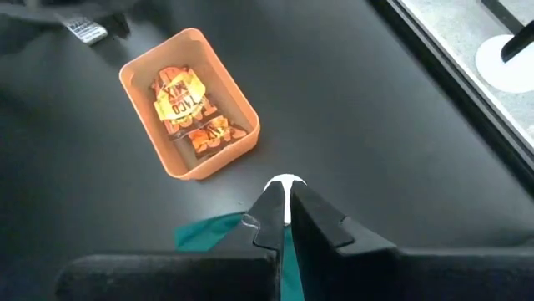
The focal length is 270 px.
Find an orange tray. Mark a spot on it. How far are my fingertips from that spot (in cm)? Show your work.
Where the fingertips would meet: pixel (292, 195), depth ≈ 10.9 cm
Orange tray: pixel (186, 49), depth ≈ 39.9 cm
Forward = object depth - fingertip depth = 39.9 - 10.9 = 29.0 cm
Right of the fingertips ≈ -12.7 cm
Down from the fingertips ≈ -16.5 cm
Straight-line distance = √(forward² + right² + down²) = √(29.0² + (-12.7)² + (-16.5)²) = 35.7 cm
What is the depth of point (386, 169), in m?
0.361
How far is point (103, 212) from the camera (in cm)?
38.1
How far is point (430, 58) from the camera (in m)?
0.392
